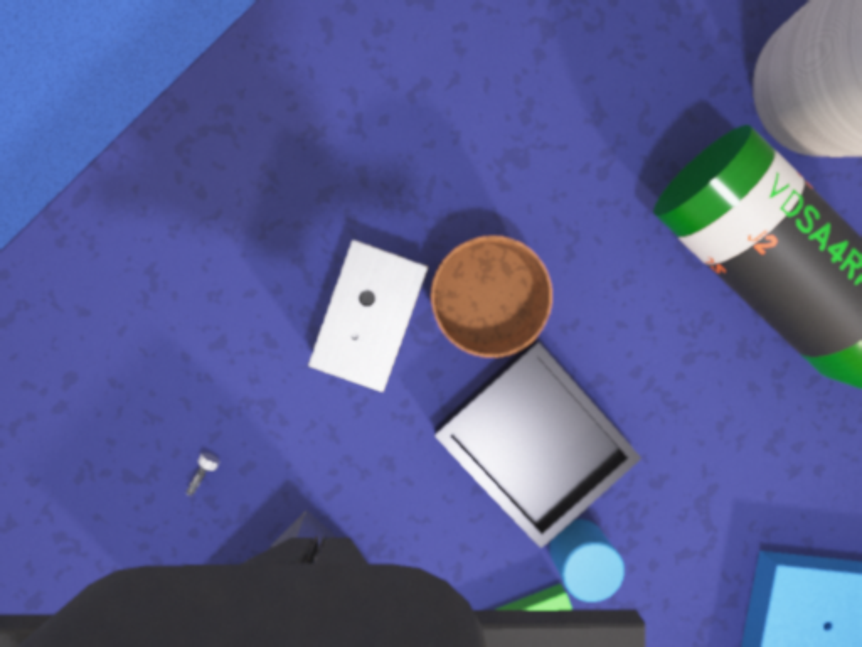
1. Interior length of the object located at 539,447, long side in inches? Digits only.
2.7
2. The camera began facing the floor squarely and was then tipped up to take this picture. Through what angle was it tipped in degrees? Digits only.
7
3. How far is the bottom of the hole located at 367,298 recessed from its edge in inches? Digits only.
0.6
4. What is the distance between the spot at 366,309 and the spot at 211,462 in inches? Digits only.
4.3
